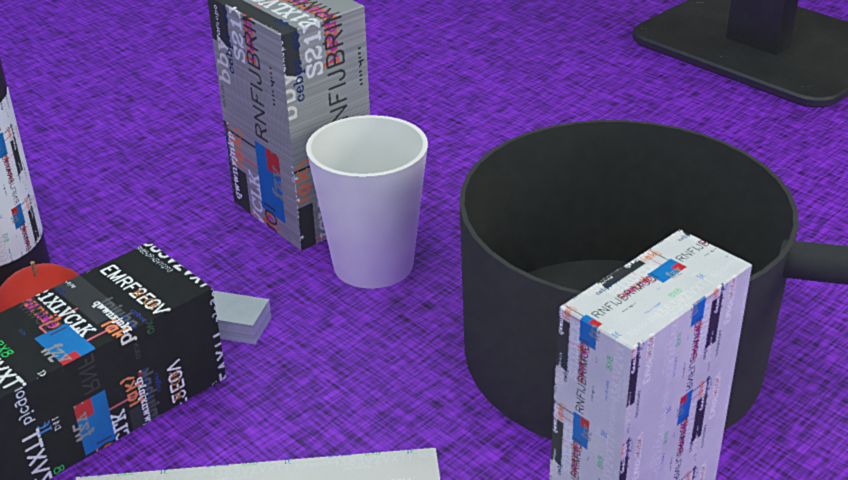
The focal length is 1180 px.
Q: how far apart the box seen at (285,99) and the cup seen at (369,203)
[A] 9 cm
[B] 5 cm
A: A
Q: Could you work out the distance between point (380,85) and point (812,306)?
[A] 197 cm
[B] 95 cm
[C] 46 cm
A: C
Q: distance point (100,287) and point (85,403)
[A] 7 cm
[B] 16 cm
[C] 11 cm
A: A
Q: How far from the camera would you say point (380,85) is?
[A] 192 cm
[B] 61 cm
[C] 109 cm
A: C
Q: Guess how far the cup seen at (369,203) is from the lens.
[A] 47 cm
[B] 78 cm
A: B
Q: what is distance of the box seen at (285,99) to the camera
[A] 80 cm
[B] 53 cm
A: A
Q: Which of point (85,403) and point (27,16) is at the greater distance from the camera?
[A] point (85,403)
[B] point (27,16)
A: B
Q: What's the length of the vector from point (497,281) to point (27,16)?
[A] 131 cm
[B] 77 cm
A: B
